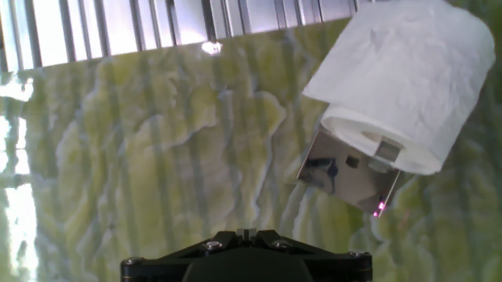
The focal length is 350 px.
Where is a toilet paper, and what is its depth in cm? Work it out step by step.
Position in the image: (398, 79)
Edges: (337, 40), (470, 111)
Size in the image = sqrt((470 - 337)^2 + (111 - 40)^2) = 151 px
Real size: about 12.7 cm
Distance from the camera = focal length * real size / size in the image = 350 * 12.7 / 151 = 29.4 cm
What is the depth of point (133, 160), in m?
0.395
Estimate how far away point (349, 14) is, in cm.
39.4
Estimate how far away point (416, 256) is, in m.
0.381
